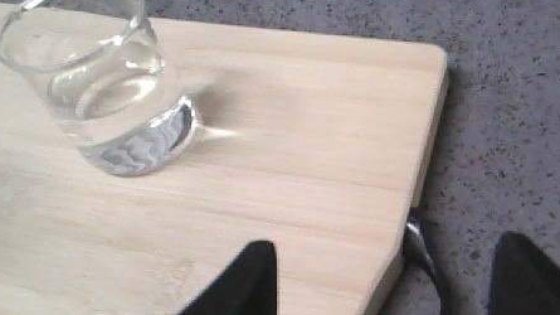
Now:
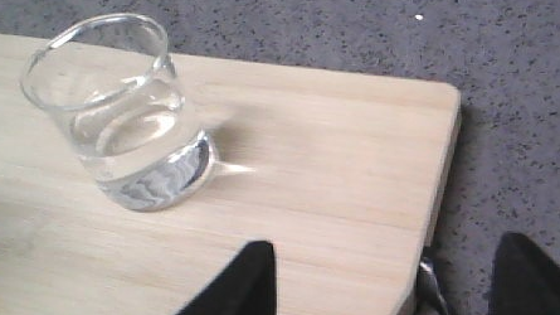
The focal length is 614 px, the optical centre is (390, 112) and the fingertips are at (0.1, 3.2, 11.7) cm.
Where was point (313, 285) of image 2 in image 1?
[300, 247]
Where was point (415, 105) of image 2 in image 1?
[402, 67]
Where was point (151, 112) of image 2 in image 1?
[131, 77]
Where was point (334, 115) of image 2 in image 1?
[319, 78]
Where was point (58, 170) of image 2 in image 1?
[37, 136]
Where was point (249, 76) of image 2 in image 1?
[233, 40]
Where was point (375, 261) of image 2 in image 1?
[361, 222]
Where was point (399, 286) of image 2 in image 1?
[386, 246]
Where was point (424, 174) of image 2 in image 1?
[411, 136]
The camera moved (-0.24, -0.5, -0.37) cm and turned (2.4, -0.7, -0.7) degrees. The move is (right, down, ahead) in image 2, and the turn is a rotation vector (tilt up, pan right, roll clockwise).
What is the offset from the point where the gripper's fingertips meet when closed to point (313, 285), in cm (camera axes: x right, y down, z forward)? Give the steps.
In image 1: (300, 247)
Lens distortion: small
Corrected for the turn = (300, 247) rotated by (-2.4, 0.7, 0.7) degrees = (305, 273)
Parallax in y = 273 - 285 = -12 px
Pixels from centre = 273 - 112 = 161 px
Depth = (focal length × move down - pixels from centre × move ahead) / parallax = (614 × (-0.5) - 161 × (-0.37)) / (-12) = (-307 - (-59.57)) / (-12) = -247.43 / (-12) = 20.6 cm
Right of the camera = (x - centre x) × depth / focal length = (313 - 390) × 20.6 / 614 = -2.6 cm
Down from the camera = (y - centre y) × depth / focal length = (285 - 112) × 20.6 / 614 = 5.8 cm
From the fingertips = (right, down, depth) - fingertips = (-2.6, 5.8, 20.6) - (0.1, 3.2, 11.7) = (-2.7, 2.6, 8.9) cm
Between the fingers? no
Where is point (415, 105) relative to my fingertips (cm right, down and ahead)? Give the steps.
In image 1: (402, 67)
Lens distortion: small
Corrected for the turn = (402, 67) rotated by (-2.4, 0.7, 0.7) degrees = (410, 93)
Parallax in y = 93 - 105 = -12 px
Pixels from centre = 93 - 112 = -19 px
Depth = (focal length × move down - pixels from centre × move ahead) / parallax = (614 × (-0.5) - (-19) × (-0.37)) / (-12) = (-307 - 7.03) / (-12) = -314.03 / (-12) = 26.2 cm
Right of the camera = (x - centre x) × depth / focal length = (415 - 390) × 26.2 / 614 = 1.1 cm
Down from the camera = (y - centre y) × depth / focal length = (105 - 112) × 26.2 / 614 = -0.3 cm
From the fingertips = (right, down, depth) - fingertips = (1.1, -0.3, 26.2) - (0.1, 3.2, 11.7) = (1.0, -3.5, 14.5) cm
Between the fingers? no
